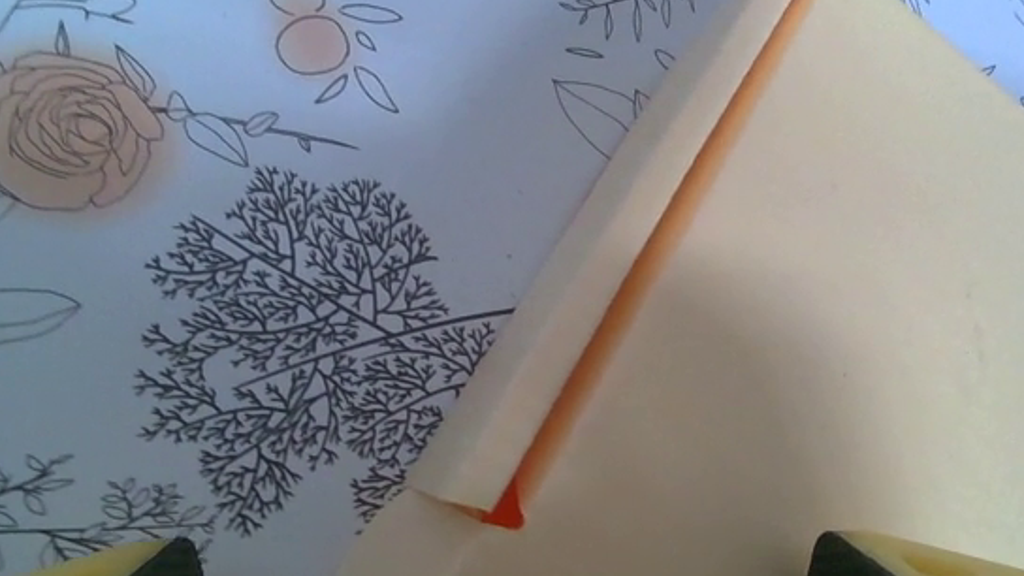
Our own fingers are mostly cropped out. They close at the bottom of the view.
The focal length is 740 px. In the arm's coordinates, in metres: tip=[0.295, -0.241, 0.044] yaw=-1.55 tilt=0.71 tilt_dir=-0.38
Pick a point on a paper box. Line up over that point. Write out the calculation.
Paper box: at (802, 320)
Going straight down, the gripper lands at: (502, 570)
Gap right in the image ≈ 0.046 m
Gap up in the image ≈ 0.033 m
Image right, in the arm's axes = (cos(yaw), sin(yaw)) = (cos(-1.55), sin(-1.55)) = (0.021, -1.000)
Image up, in the arm's axes = (-sin(yaw), cos(yaw)) = (1.000, 0.021)
Move = gap right × image right + gap up × image up = 0.046 × (0.021, -1.000) + 0.033 × (1.000, 0.021) = (0.034, -0.045) m
Target = tip + move = (0.295, -0.241) + (0.034, -0.045) = (0.329, -0.286) m
Distance to move = √(0.034² + (-0.045)²) = 0.056 m
Lined up before the move (within 0.02 m)? 0.056 ≥ 0.02, so no
